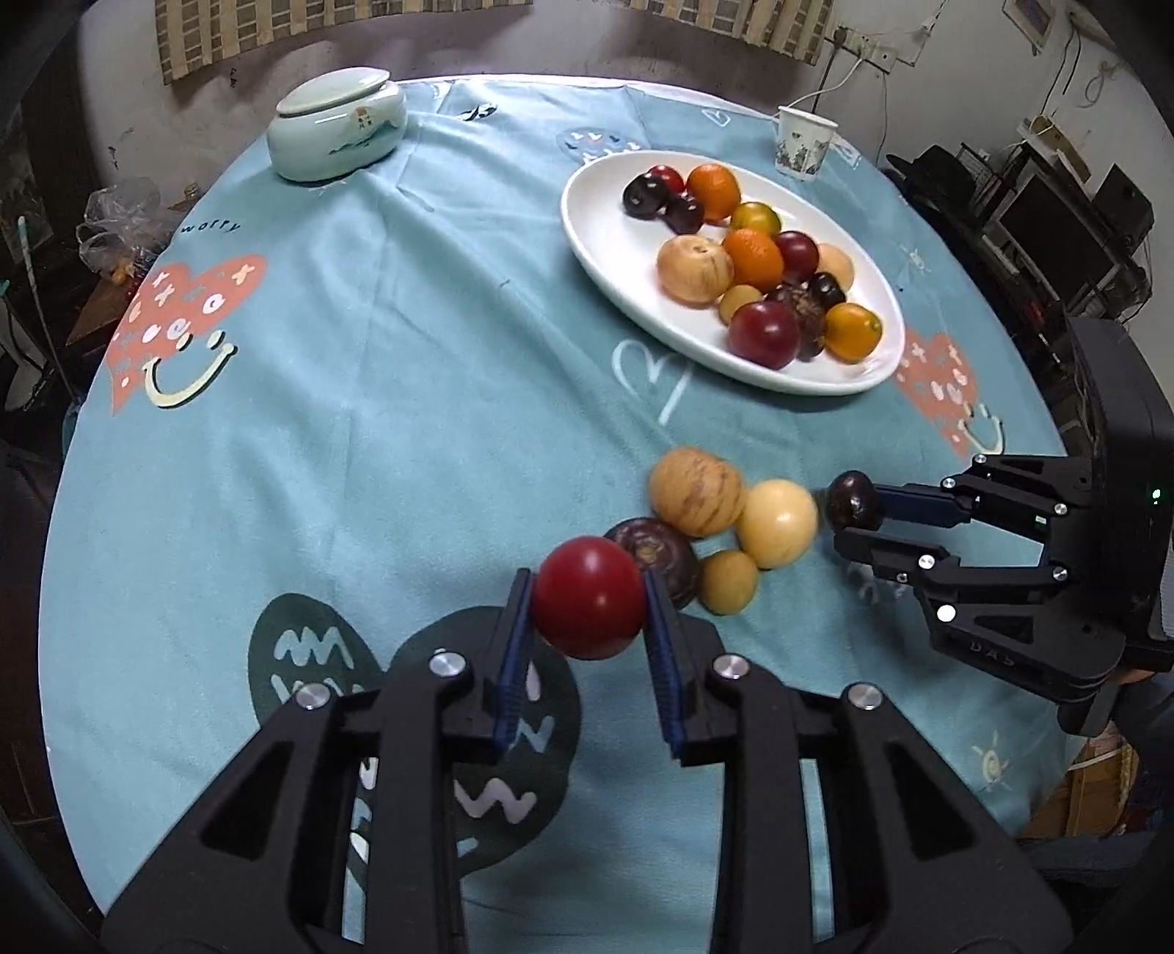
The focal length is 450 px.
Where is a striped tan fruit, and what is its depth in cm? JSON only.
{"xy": [695, 492], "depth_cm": 17.2}
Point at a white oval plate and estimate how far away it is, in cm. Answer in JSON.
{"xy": [610, 220], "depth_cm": 28.0}
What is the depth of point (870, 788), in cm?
4.3
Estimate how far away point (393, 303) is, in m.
0.230
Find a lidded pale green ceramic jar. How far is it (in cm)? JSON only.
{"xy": [338, 125], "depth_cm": 24.5}
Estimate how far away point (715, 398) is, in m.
0.227
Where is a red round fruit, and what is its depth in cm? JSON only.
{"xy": [589, 613], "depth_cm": 10.2}
